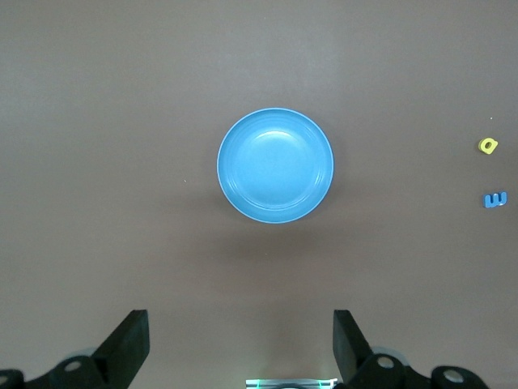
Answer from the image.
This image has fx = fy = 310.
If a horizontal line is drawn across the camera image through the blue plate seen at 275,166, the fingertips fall below it.
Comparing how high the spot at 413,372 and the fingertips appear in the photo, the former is lower.
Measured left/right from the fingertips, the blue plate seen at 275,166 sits 3.4 centimetres right.
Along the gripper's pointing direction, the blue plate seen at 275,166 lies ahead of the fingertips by 39.5 centimetres.
